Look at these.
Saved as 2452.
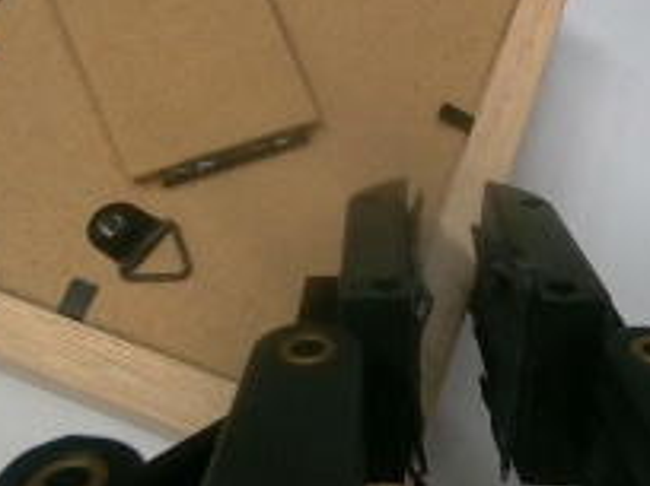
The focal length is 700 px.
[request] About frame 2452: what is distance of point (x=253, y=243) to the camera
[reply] 0.107 metres
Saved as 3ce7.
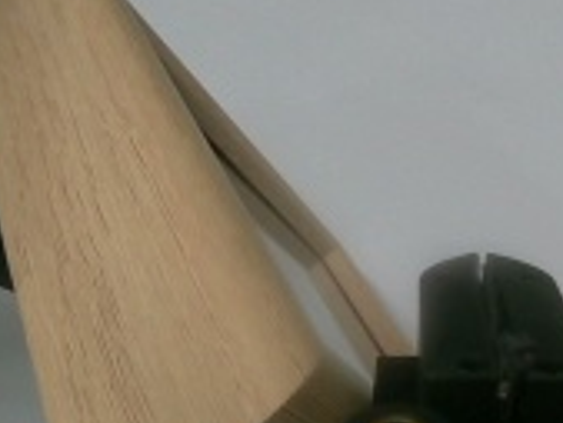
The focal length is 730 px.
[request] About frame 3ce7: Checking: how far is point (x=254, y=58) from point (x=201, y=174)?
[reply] 0.273 metres
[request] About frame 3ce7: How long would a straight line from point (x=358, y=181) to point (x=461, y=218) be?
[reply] 0.044 metres
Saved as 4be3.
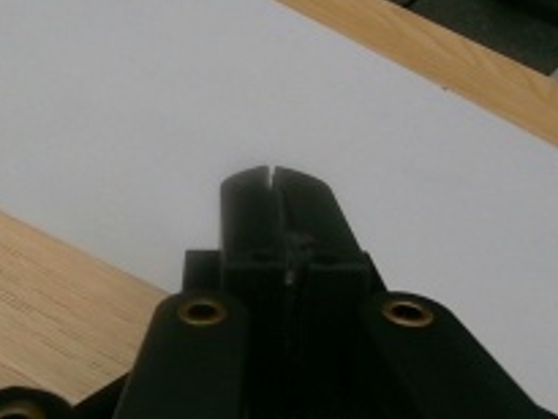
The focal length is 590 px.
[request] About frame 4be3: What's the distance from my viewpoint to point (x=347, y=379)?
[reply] 0.079 metres
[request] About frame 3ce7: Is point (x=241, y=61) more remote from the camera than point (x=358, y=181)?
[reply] yes
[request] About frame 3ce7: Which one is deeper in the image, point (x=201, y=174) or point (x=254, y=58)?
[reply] point (x=254, y=58)
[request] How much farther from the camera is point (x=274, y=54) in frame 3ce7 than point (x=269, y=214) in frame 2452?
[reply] 0.244 metres
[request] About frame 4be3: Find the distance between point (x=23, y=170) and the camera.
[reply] 0.270 metres
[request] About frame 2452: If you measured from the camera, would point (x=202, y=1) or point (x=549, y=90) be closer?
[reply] point (x=202, y=1)
